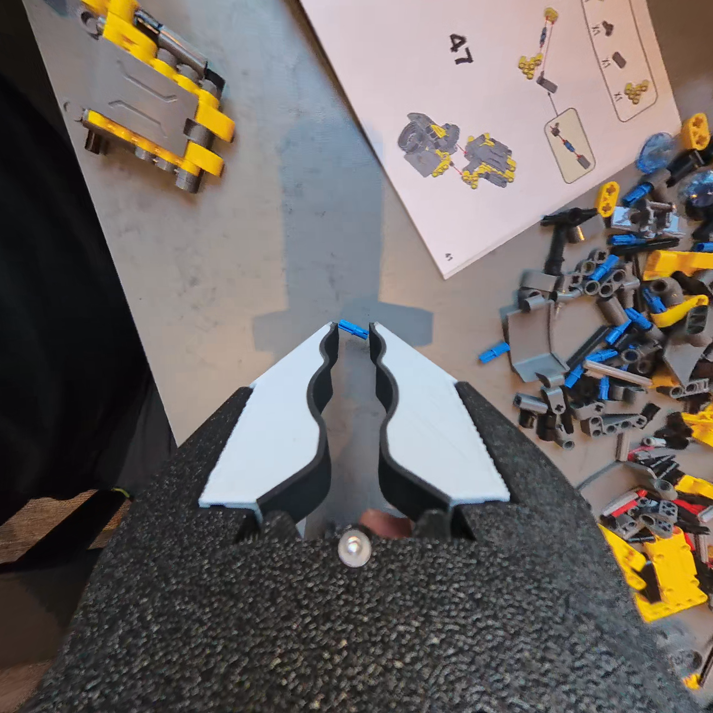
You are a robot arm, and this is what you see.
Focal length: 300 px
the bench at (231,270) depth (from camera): 6.1 in
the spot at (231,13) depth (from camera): 5.0 in
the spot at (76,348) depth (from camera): 7.7 in
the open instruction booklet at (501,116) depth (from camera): 5.4 in
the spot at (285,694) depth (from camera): 1.5 in
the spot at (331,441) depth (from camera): 7.1 in
